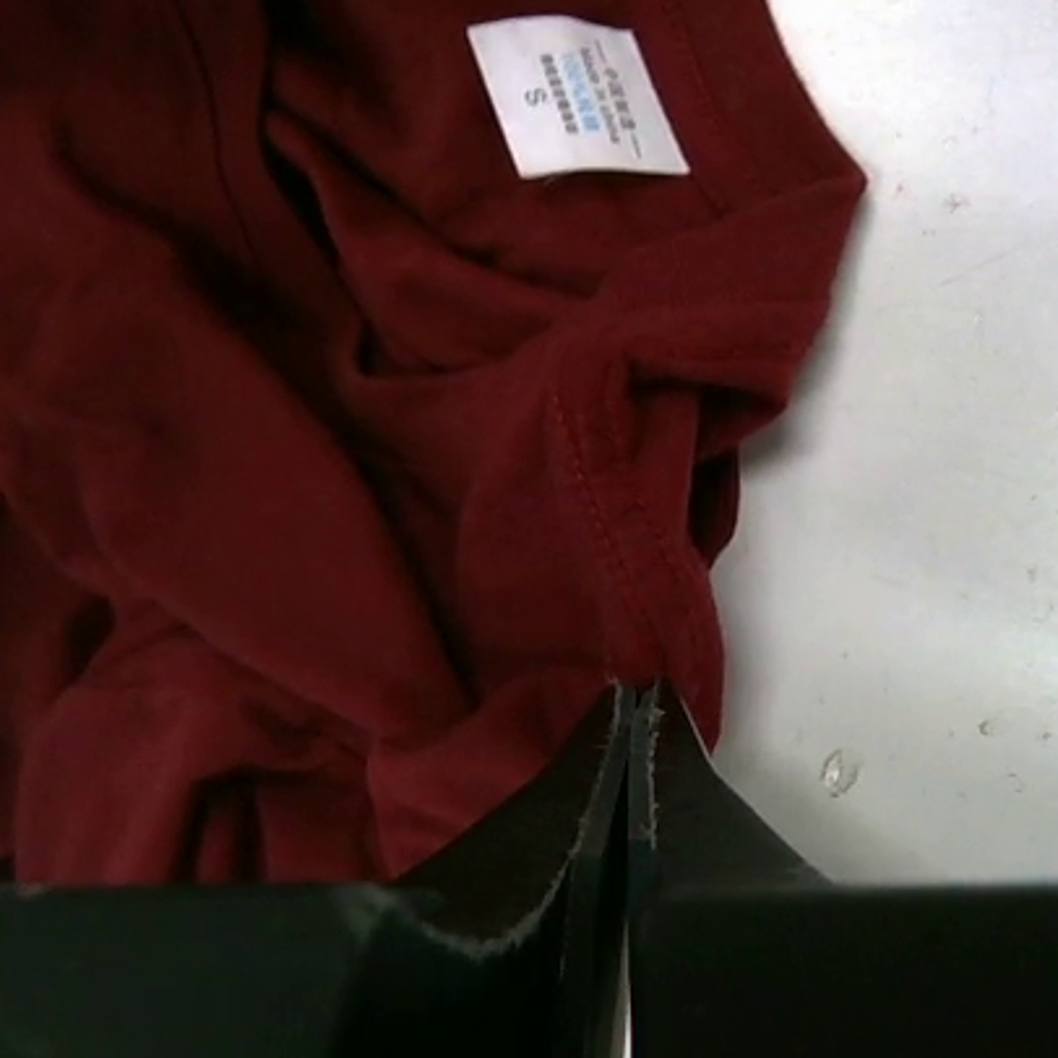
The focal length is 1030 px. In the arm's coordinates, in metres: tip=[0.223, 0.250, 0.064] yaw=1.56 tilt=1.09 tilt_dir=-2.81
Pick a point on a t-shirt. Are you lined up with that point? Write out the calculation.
T-shirt: pixel (287, 439)
Going straight down, the gripper lands at: (774, 704)
Gap right in the picture ≈ -0.081 m
Gap up in the picture ≈ 0.051 m
Picture right, in the arm's axes = (cos(yaw), sin(yaw)) = (cos(1.56), sin(1.56)) = (0.011, 1.000)
Picture up, in the arm's axes = (-sin(yaw), cos(yaw)) = (-1.000, 0.011)
Move = gap right × picture right + gap up × picture up = -0.081 × (0.011, 1.000) + 0.051 × (-1.000, 0.011) = (-0.052, -0.080) m
New position = tip + move = (0.223, 0.250) + (-0.052, -0.080) = (0.171, 0.170) m
Distance to move = √((-0.052)² + (-0.080)²) = 0.095 m
Lined up (within 0.02 m)? 0.095 ≥ 0.02, so no
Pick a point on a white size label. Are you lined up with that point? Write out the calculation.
White size label: pixel (577, 105)
Going straight down, the gripper lands at: (774, 704)
Gap right in the picture ≈ -0.019 m
Gap up in the picture ≈ 0.104 m
Picture right, in the arm's axes = (cos(yaw), sin(yaw)) = (cos(1.56), sin(1.56)) = (0.011, 1.000)
Picture up, in the arm's axes = (-sin(yaw), cos(yaw)) = (-1.000, 0.011)
Move = gap right × picture right + gap up × picture up = -0.019 × (0.011, 1.000) + 0.104 × (-1.000, 0.011) = (-0.104, -0.018) m
New position = tip + move = (0.223, 0.250) + (-0.104, -0.018) = (0.119, 0.232) m
Distance to move = √((-0.104)² + (-0.018)²) = 0.106 m
Lined up (within 0.02 m)? 0.106 ≥ 0.02, so no
